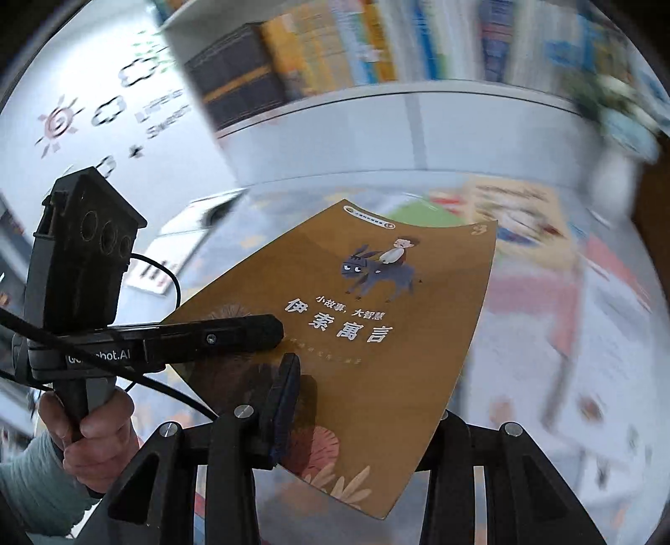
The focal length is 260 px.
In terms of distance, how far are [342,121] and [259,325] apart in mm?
496

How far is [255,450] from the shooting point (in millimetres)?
67

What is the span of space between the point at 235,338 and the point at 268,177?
623 mm

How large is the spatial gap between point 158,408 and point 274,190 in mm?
520

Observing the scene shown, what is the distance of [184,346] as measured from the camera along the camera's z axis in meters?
0.119

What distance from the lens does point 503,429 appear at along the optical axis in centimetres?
6.2

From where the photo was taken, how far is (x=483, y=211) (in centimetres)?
32.9

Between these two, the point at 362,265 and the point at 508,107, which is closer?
the point at 362,265

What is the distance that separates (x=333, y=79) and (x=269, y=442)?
1.980ft

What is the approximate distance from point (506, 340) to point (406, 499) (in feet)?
0.617

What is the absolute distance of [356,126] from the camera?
1.489ft

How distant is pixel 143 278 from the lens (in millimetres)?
551

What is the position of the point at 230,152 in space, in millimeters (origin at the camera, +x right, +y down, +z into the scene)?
(-291, -389, 588)

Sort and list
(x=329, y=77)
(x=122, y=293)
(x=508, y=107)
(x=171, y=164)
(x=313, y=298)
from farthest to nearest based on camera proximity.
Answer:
1. (x=171, y=164)
2. (x=122, y=293)
3. (x=329, y=77)
4. (x=508, y=107)
5. (x=313, y=298)

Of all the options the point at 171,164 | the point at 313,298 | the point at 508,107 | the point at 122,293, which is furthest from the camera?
the point at 171,164

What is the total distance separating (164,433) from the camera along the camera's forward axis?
0.064 meters

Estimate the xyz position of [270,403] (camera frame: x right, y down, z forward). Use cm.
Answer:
(-2.3, 3.8, 8.3)

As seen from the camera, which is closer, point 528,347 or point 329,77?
point 528,347

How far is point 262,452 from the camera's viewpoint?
6.6 centimetres

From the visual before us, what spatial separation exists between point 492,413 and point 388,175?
0.447 m

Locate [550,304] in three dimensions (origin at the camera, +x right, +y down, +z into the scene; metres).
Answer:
(0.249, 0.011, 0.225)

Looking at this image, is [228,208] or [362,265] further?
[228,208]

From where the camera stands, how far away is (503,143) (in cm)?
36.5
